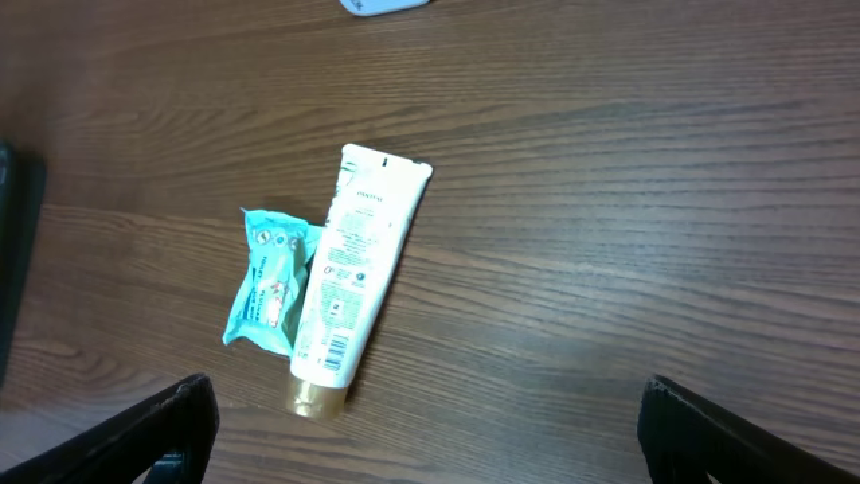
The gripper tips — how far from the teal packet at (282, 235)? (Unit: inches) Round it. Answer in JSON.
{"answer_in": 12}
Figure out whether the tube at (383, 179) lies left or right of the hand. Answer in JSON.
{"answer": "left"}
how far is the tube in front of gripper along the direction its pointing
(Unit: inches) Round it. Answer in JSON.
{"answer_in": 11}
